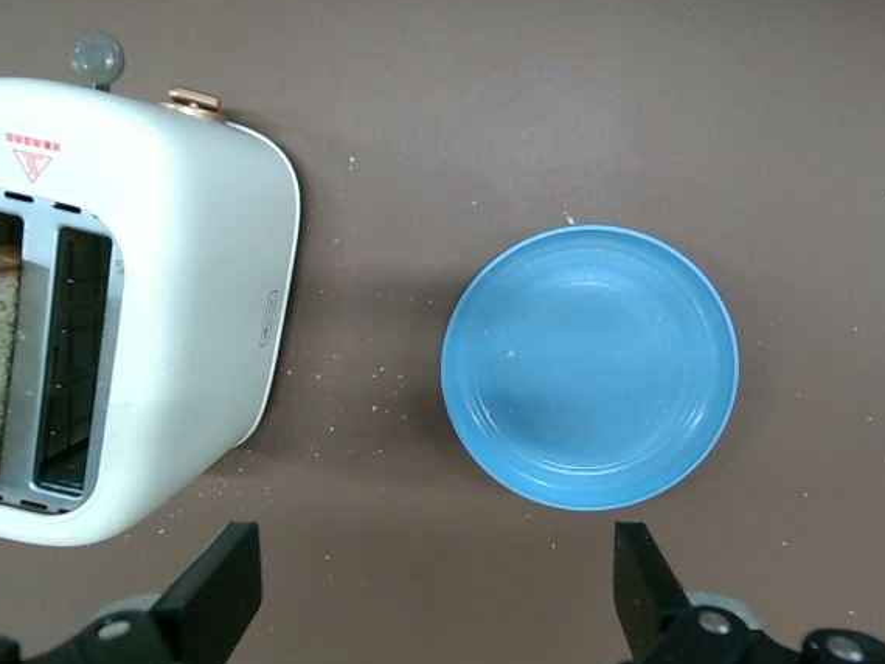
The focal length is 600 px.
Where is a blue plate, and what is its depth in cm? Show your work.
Position in the image: (590, 356)
Opposite edges: (443, 368), (738, 368)
Span in the image = 738 - 443 = 295 px
True span: about 19.8 cm
Distance from the camera = focal length * true span / span in the image = 600 * 19.8 / 295 = 40.3 cm
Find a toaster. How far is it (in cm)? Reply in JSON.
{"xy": [149, 214], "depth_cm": 26.6}
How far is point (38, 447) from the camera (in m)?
0.290
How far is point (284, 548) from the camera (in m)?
0.464
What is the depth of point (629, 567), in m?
0.133
